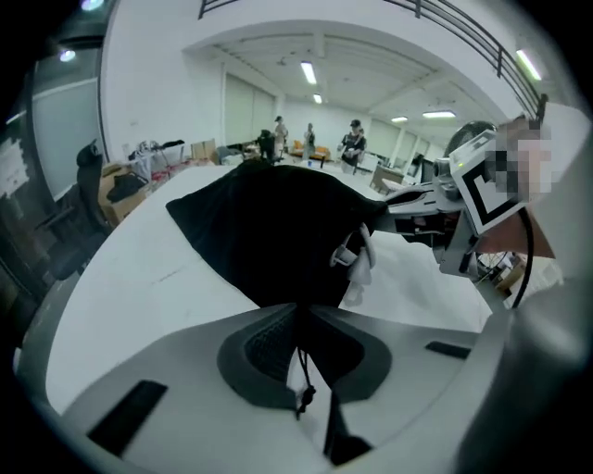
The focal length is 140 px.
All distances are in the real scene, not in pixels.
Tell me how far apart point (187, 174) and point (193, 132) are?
2.543 m

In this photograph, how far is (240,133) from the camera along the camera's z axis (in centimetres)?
319.3

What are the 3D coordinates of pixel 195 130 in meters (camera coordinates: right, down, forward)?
(-1.799, -1.823, 1.767)

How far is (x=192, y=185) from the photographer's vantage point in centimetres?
31.1

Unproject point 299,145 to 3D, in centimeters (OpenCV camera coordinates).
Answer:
(4.5, -375.6, 534.5)

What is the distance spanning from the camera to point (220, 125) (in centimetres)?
227.5

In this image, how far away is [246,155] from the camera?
10.881ft

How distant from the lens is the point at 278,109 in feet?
14.140

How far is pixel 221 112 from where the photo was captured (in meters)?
2.149

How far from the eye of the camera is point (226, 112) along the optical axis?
93.15 inches

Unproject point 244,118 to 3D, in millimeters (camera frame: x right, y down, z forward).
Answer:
(-1492, -3178, 3059)

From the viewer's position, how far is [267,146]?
2952 mm

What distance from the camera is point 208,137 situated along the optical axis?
2139 millimetres
